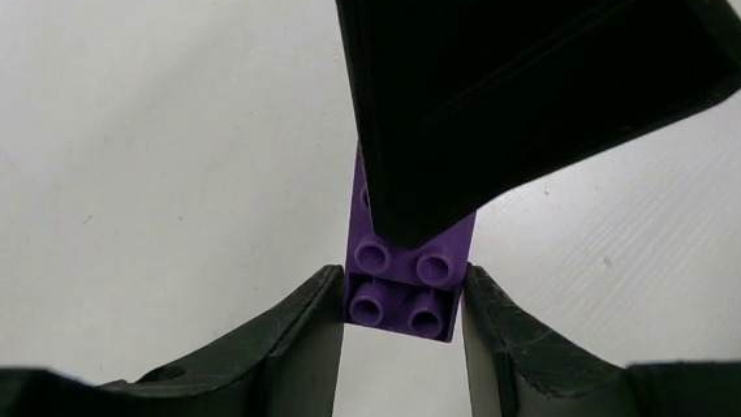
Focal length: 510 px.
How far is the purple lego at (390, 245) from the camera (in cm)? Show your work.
Actual size ≈ 3.1 cm
Opposite edges: (349, 238), (466, 260)
Size in the image = √((466 - 349)² + (260 - 238)²) = 119 px
Distance = focal length · actual size / size in the image = 510 · 3.1 / 119 = 13.3 cm
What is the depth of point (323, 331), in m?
0.11
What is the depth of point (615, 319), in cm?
32.2
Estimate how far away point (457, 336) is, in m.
0.33
